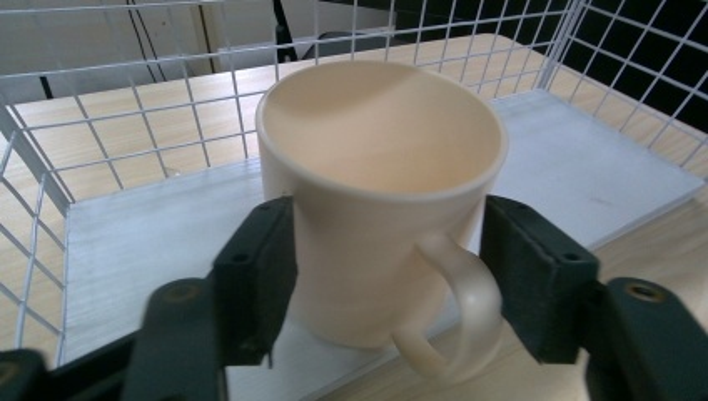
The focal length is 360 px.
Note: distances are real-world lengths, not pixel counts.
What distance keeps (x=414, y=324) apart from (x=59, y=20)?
192.0cm

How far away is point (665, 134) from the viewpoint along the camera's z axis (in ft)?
1.107

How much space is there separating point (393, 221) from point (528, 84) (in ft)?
1.173

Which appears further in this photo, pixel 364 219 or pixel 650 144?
pixel 650 144

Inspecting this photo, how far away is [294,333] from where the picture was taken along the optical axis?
159 millimetres

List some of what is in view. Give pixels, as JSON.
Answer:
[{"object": "cream mug", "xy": [376, 167]}]

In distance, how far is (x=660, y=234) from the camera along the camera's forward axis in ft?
0.799

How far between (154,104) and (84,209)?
0.438 feet

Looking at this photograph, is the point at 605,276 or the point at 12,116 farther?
the point at 605,276

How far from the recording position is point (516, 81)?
1.239 feet

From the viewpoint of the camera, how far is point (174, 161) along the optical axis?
246 mm

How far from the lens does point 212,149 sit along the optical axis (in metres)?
0.257

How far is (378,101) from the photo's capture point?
0.540 feet

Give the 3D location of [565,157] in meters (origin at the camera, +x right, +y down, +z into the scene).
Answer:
(0.159, -0.032, 0.271)

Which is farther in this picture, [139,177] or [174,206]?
[139,177]

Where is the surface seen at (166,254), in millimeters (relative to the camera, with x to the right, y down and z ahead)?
(-95, 27, 182)

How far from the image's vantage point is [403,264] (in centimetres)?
9.8

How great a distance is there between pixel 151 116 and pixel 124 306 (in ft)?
0.596
